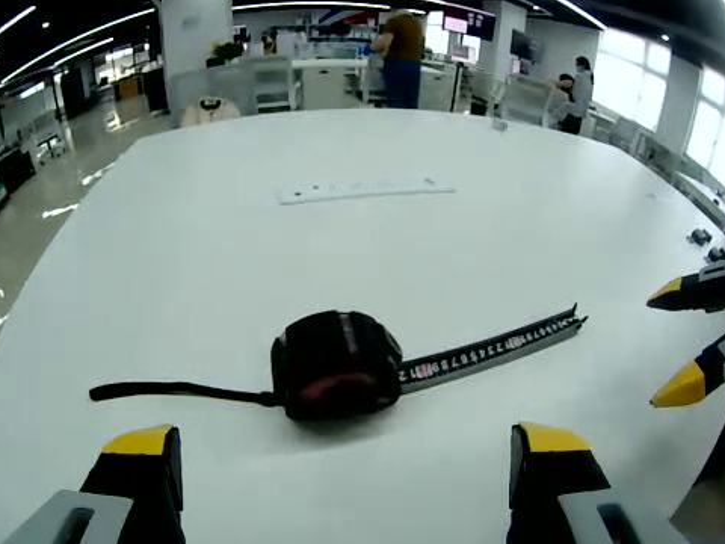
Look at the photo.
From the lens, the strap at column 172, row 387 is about 227 mm away.
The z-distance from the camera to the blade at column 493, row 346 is 276 mm.
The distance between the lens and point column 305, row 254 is 374 mm.
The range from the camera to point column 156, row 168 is 580 mm.
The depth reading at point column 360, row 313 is 209 mm.
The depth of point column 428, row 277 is 356 mm.
